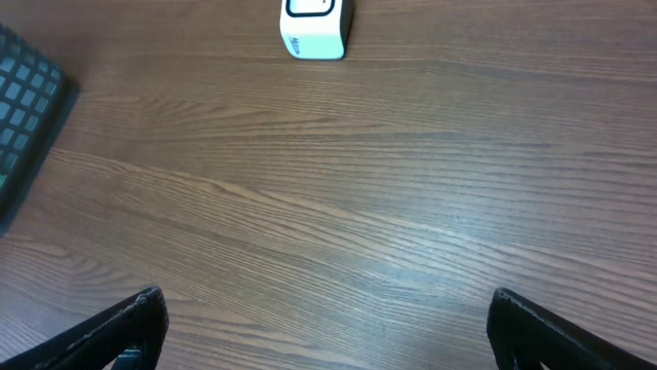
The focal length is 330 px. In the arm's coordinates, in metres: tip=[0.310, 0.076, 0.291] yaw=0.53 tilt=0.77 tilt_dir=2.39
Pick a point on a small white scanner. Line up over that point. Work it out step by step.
Small white scanner: at (315, 20)
Where the gripper would land: (398, 293)
Gap right in the picture ≈ -0.083 m
Gap up in the picture ≈ 0.347 m
Picture right, in the arm's axes = (cos(yaw), sin(yaw)) = (cos(0.53), sin(0.53)) = (0.863, 0.506)
Picture up, in the arm's axes = (-sin(yaw), cos(yaw)) = (-0.506, 0.863)
Move = gap right × picture right + gap up × picture up = -0.083 × (0.863, 0.506) + 0.347 × (-0.506, 0.863) = (-0.247, 0.257) m
Goal = tip + move = (0.310, 0.076) + (-0.247, 0.257) = (0.063, 0.333) m
Length of the move = √((-0.247)² + 0.257²) = 0.356 m
Already lined up (within 0.02 m)? 0.356 ≥ 0.02, so no
